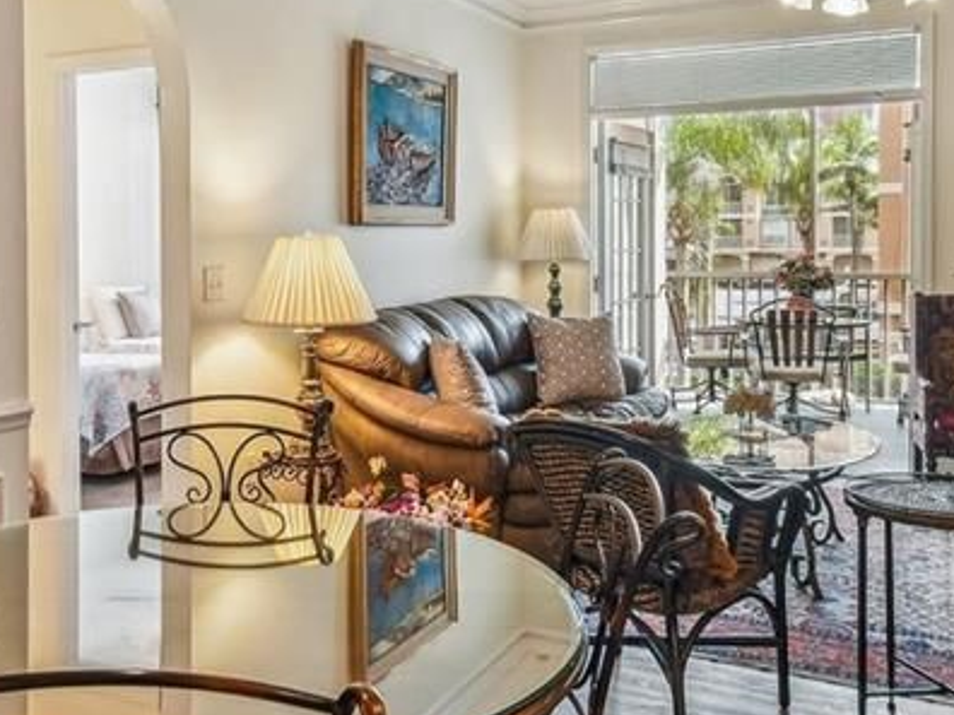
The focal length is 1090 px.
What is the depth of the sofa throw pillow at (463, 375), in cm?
426.6
